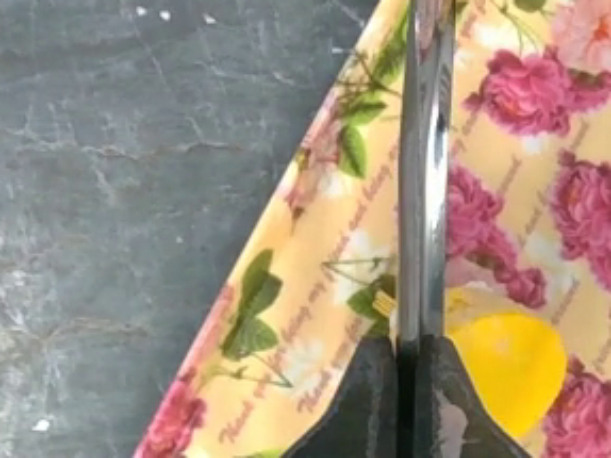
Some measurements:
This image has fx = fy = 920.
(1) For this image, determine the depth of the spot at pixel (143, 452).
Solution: 27.7 centimeters
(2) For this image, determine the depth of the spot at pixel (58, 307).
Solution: 29.3 centimeters
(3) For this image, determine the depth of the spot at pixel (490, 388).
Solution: 26.1 centimeters
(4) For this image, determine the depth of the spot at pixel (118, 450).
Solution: 29.4 centimeters
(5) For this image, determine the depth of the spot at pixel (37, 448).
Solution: 29.2 centimeters
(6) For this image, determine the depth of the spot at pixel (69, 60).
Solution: 29.5 centimeters
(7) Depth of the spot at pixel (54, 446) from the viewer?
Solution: 29.2 centimeters
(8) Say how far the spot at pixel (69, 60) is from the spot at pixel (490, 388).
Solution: 16.2 centimeters
